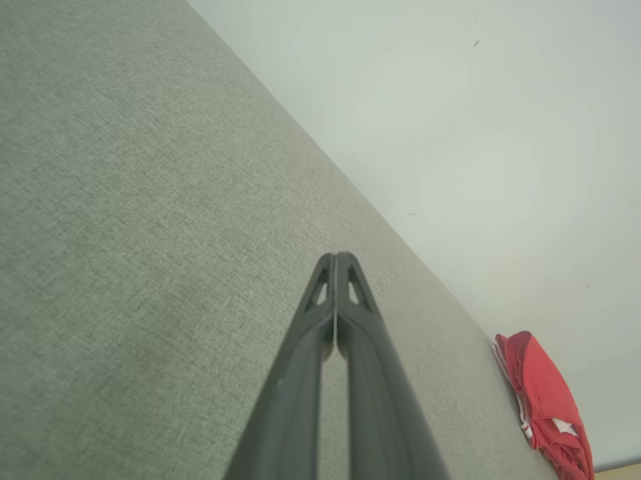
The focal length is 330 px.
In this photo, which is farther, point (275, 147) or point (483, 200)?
point (483, 200)

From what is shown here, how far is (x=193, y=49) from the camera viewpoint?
0.306 m

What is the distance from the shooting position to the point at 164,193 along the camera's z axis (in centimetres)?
18.5

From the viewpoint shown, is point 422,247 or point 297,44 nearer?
point 297,44

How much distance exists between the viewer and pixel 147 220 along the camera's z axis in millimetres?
169

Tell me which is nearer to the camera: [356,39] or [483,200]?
[356,39]

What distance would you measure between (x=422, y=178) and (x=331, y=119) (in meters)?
0.201

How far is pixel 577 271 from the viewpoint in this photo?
66.5 cm

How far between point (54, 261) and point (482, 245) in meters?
0.700

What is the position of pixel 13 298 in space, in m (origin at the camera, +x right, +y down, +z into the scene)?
(-0.114, 0.022, 0.117)

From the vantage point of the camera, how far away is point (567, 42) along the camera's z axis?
47.0cm

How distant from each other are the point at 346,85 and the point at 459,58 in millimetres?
182

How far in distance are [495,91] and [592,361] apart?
0.765m

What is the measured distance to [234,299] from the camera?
183 mm

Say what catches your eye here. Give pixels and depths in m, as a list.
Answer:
- garment (548, 403): 0.418 m

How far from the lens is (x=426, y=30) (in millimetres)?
491

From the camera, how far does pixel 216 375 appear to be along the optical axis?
6.10 inches

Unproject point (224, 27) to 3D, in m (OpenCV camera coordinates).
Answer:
(-0.152, -0.340, 0.521)
